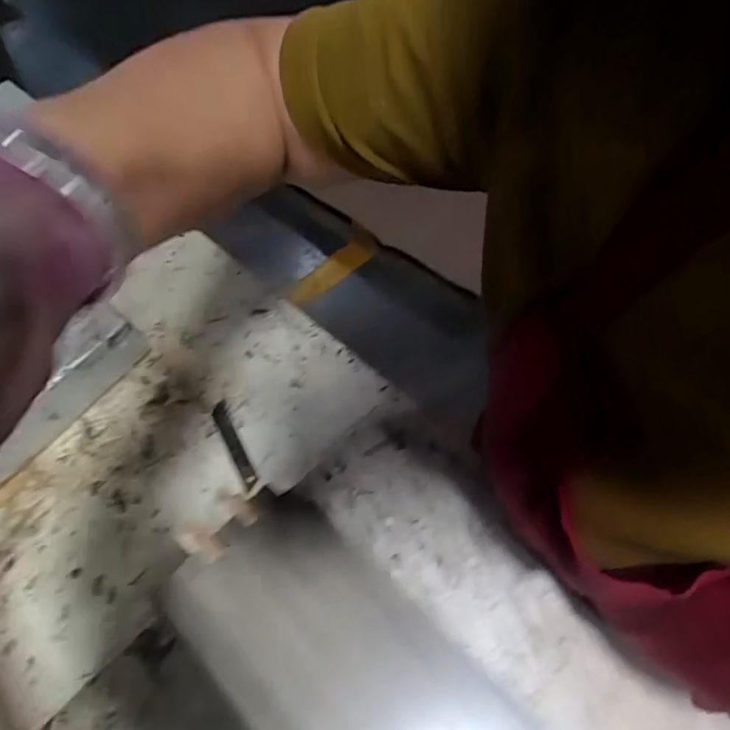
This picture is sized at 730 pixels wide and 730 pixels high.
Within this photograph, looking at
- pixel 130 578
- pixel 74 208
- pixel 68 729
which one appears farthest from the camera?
pixel 130 578

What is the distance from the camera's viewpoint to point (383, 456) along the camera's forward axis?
484 millimetres

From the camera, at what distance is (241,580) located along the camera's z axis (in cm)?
19.2

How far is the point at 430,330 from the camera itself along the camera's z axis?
183.1 cm

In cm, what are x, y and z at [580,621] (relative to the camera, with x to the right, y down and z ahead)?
(17.0, 20.2, 40.7)

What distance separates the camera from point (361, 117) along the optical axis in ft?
1.023

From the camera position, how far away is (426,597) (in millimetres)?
419

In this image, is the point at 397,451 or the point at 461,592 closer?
the point at 461,592

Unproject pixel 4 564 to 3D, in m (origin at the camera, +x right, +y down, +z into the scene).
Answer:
(-0.323, 0.179, 0.462)

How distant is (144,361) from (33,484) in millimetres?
159

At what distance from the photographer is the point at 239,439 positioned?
20.46 inches

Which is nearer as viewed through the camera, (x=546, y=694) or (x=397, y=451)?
(x=546, y=694)

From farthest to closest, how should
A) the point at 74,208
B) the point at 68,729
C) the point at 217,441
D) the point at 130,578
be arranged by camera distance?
the point at 217,441 → the point at 130,578 → the point at 68,729 → the point at 74,208

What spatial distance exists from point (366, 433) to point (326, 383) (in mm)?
81

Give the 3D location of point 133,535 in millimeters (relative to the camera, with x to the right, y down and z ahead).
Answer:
(-212, 156, 473)

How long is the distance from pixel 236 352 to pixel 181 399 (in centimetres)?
7.8

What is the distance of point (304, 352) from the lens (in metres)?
0.568

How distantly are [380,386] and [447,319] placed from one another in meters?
1.314

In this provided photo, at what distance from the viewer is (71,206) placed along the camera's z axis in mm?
151

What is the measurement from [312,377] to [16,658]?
34.6cm

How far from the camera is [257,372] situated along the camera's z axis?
22.07 inches

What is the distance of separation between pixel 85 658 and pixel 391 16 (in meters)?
0.498

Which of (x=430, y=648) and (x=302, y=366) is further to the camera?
(x=302, y=366)
